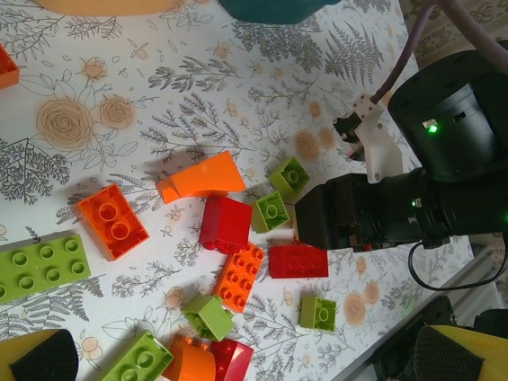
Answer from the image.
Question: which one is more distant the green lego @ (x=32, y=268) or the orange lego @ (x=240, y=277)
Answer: the orange lego

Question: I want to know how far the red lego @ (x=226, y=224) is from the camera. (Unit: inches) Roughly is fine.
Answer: about 12 in

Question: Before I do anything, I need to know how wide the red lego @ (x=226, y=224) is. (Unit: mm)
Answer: about 42 mm

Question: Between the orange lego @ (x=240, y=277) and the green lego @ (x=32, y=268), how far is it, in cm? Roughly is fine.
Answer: about 17 cm

